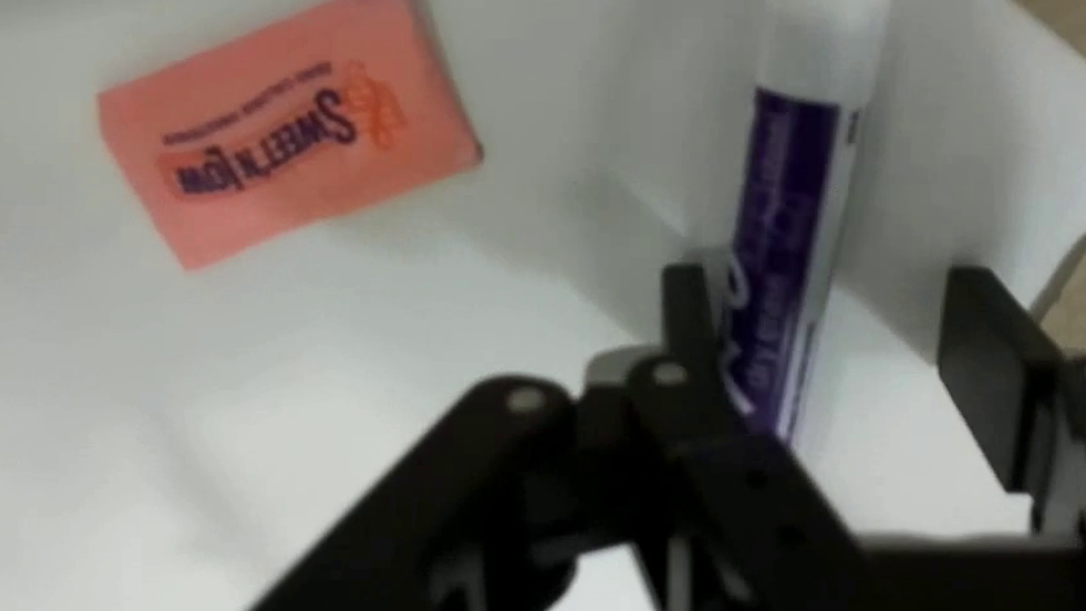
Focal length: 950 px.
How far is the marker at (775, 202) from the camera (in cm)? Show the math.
Actual span ≈ 1.8 cm
Edge pixels: (739, 196), (842, 215)
Apparent span = √((842 − 739)² + (215 − 196)²) = 105 px
Depth = focal length × actual span / apparent span = 950 × 1.8 / 105 = 16.3 cm
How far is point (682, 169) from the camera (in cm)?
16.6
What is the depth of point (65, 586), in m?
0.202
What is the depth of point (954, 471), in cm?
18.6
